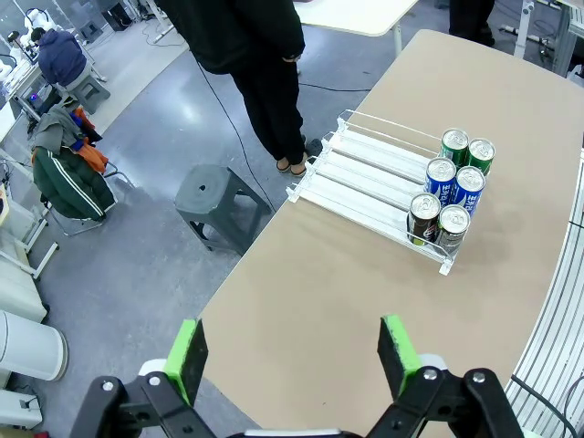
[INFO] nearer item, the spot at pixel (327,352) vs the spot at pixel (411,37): the spot at pixel (327,352)
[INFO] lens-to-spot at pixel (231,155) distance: 210.8 cm
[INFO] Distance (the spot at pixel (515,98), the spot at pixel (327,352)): 80.2 cm
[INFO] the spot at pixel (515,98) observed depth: 70.5 cm
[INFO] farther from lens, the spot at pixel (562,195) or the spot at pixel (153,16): the spot at pixel (153,16)
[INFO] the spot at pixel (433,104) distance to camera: 76.0 cm
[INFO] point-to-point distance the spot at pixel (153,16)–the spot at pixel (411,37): 406.5 cm
